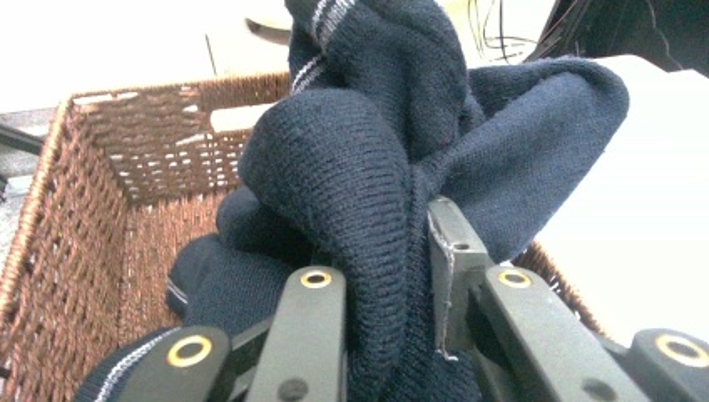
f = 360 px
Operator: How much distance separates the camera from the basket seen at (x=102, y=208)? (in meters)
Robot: 0.267 m.
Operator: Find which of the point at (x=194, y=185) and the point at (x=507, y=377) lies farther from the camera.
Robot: The point at (x=194, y=185).
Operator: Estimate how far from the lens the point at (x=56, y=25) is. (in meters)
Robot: 1.083 m.
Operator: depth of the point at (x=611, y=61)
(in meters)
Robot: 0.667 m.
